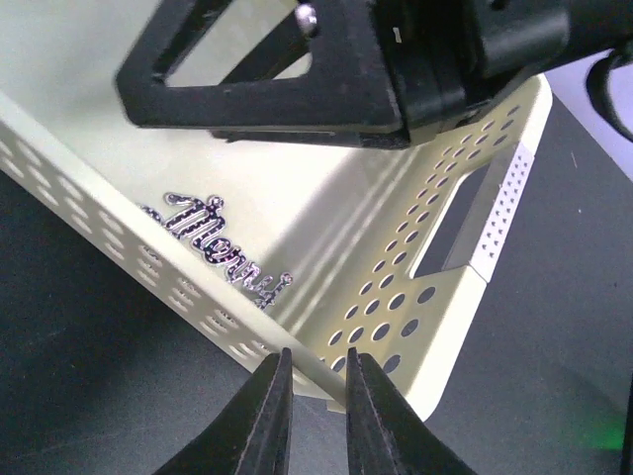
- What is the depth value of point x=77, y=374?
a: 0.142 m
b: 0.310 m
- a
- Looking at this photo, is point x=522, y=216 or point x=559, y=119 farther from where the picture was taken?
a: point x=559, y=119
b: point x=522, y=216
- a
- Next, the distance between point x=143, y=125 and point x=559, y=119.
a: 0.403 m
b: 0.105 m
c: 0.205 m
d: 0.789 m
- a
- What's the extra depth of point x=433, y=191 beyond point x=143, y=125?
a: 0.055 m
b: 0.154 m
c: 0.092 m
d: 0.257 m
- c
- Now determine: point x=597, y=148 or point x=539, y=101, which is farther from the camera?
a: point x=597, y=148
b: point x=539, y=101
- a
